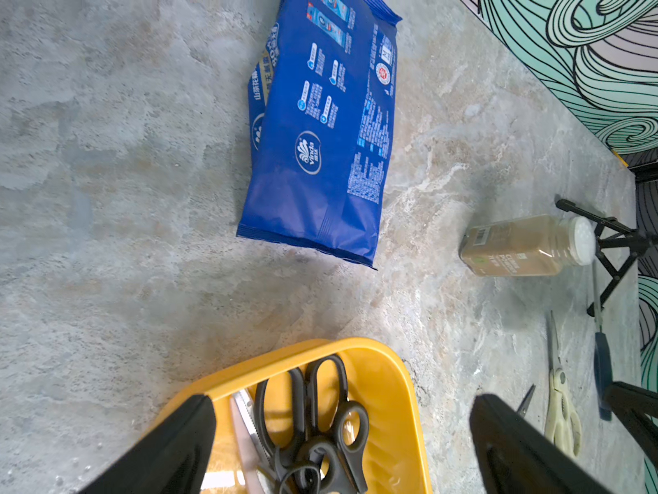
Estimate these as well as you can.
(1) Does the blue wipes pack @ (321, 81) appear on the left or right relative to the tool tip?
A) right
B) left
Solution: B
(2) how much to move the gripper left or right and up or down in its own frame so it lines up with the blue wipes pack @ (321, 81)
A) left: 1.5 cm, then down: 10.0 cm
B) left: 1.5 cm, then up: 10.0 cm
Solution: B
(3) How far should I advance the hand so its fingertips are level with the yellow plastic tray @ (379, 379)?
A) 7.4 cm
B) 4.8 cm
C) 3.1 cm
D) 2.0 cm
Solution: A
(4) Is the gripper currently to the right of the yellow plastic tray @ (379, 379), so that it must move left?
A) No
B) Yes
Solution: A
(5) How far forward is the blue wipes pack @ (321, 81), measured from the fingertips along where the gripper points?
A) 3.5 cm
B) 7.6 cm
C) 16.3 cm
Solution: C
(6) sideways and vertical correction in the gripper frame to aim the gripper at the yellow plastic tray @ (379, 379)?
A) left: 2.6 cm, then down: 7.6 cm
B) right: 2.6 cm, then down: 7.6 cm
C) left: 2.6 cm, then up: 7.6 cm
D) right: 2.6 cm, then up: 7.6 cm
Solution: B
